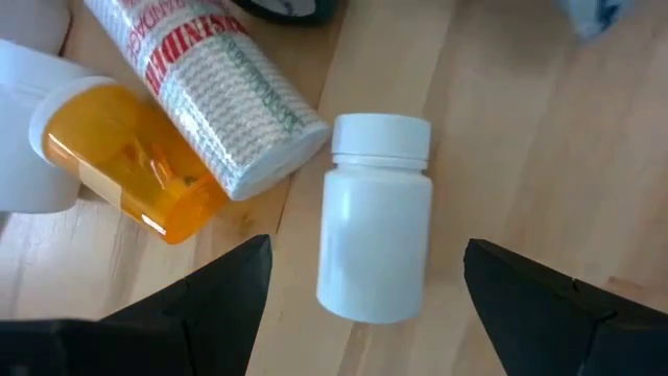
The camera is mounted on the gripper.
Q: To check whether a tray fits between them, you run a ruler from the small white pill bottle at column 377, row 197 toward the orange bottle at column 105, row 135. Which way in the picture does it point, right or left?
A: left
Q: Suppose a light puff of air blows the orange bottle at column 105, row 135 slightly toward the camera's right. Do the orange bottle at column 105, row 135 and the small white pill bottle at column 377, row 197 end up closer together or further apart?
A: closer together
